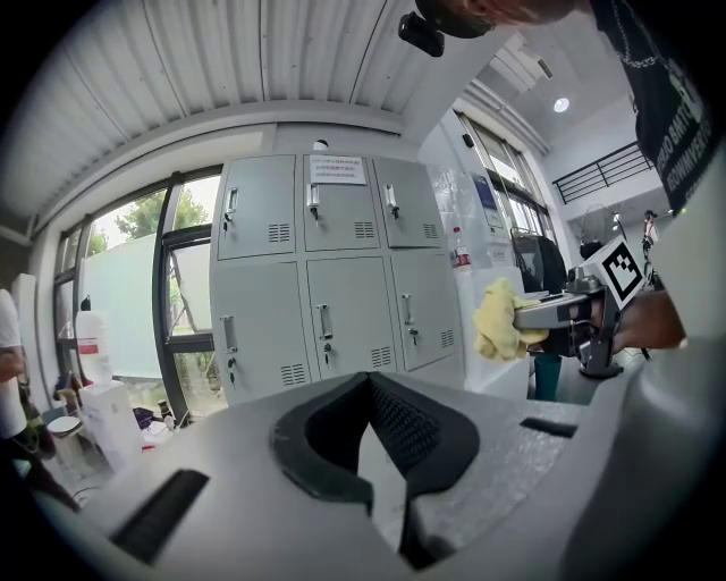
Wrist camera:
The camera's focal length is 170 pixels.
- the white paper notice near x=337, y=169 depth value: 23.5 in
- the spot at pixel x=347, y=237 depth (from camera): 22.8 in
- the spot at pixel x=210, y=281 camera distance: 17.0 in
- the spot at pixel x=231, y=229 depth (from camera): 18.6 in
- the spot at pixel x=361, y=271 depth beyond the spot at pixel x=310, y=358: 3.1 in
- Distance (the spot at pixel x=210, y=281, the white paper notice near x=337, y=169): 24.1 in
